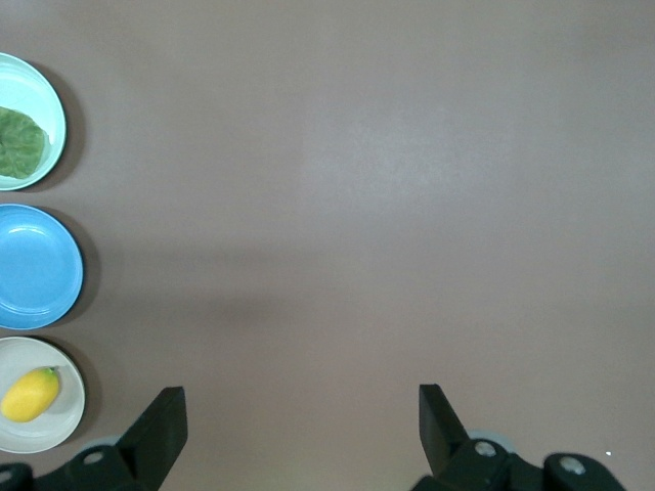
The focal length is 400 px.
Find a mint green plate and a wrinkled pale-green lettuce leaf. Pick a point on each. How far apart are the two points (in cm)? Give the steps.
Mint green plate: pixel (28, 94), depth ≈ 59.9 cm
Wrinkled pale-green lettuce leaf: pixel (22, 135), depth ≈ 59.8 cm
Offset in the image plane ≈ 6.3 cm
Depth offset = 59.9 - 59.8 = 0.1 cm
Straight-line distance = √(offset in the image plane² + depth offset²) = √(6.3² + 0.1²) = 6.3 cm
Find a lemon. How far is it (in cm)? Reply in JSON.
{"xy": [33, 393], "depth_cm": 59.5}
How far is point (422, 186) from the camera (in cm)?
63.1
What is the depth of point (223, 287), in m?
0.647
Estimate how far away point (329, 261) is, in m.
0.644
